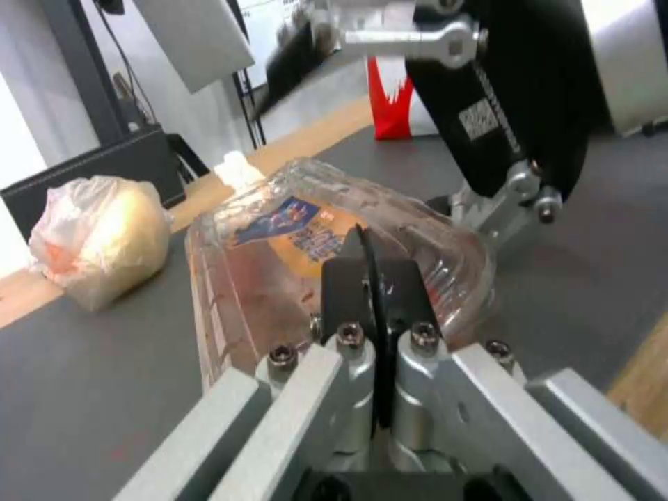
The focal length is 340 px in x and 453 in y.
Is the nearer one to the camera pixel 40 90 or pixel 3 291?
pixel 3 291

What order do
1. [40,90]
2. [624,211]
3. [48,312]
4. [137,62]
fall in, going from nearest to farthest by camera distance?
[624,211] → [48,312] → [40,90] → [137,62]

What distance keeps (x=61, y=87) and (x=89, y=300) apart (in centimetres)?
71.7

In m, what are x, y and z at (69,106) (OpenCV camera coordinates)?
(-0.603, -0.250, 0.759)

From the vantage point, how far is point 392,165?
1.067 feet

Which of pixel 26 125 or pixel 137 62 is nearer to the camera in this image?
pixel 26 125

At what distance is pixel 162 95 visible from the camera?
2485mm

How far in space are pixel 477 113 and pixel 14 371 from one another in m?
0.320

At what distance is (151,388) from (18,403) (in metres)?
0.102

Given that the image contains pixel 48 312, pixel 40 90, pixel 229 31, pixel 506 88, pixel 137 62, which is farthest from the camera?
pixel 137 62

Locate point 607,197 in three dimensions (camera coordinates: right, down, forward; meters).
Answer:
(0.144, -0.022, 0.176)

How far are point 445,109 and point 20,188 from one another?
0.507 m

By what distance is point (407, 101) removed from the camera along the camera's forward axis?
13.61 inches

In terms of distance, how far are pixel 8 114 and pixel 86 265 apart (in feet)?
1.488

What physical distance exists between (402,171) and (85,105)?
680 millimetres

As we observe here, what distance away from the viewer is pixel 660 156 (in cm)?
19.1

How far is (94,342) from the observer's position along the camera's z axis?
230 mm

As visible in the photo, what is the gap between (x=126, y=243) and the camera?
262 mm

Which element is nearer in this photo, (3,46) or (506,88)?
(506,88)

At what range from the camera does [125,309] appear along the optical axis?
256 millimetres

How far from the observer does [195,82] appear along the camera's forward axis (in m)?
1.752

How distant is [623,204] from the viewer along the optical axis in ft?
0.551

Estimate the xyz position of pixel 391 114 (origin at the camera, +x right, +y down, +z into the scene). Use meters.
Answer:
(0.065, -0.117, 0.379)
